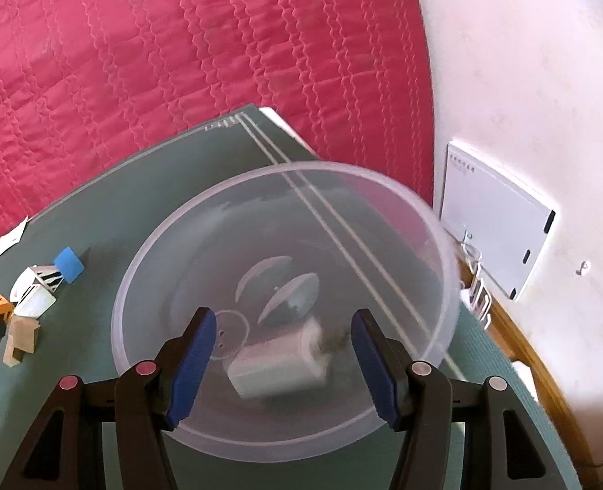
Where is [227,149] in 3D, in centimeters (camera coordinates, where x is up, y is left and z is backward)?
(14.5, 11.1, -39.6)

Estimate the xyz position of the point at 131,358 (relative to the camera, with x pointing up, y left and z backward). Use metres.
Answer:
(-0.068, 0.099, -0.133)

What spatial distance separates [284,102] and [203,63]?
20.4cm

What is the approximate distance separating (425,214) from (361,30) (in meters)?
0.596

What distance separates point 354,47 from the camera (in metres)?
0.532

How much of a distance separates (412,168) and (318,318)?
77.7cm

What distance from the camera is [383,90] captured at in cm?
61.7

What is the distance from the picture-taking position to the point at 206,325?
0.100 metres

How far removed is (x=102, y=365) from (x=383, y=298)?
216mm

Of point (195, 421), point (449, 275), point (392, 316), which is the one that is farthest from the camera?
point (392, 316)

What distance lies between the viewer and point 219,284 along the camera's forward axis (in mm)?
204

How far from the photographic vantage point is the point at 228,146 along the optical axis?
40.4 cm

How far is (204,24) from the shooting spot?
16.21 inches

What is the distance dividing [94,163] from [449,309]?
27.46 inches

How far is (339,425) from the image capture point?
3.69 inches

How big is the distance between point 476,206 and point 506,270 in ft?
0.699

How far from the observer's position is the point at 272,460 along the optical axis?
8.6 centimetres

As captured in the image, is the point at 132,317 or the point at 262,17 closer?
the point at 132,317

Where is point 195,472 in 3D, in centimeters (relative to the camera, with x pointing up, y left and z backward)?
(-12.6, 5.5, -10.7)

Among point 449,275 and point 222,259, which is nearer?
point 449,275

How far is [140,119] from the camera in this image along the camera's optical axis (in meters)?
0.489

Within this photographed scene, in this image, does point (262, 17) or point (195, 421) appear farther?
point (262, 17)

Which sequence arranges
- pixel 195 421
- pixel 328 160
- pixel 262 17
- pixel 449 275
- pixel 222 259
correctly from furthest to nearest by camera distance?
1. pixel 328 160
2. pixel 262 17
3. pixel 222 259
4. pixel 449 275
5. pixel 195 421
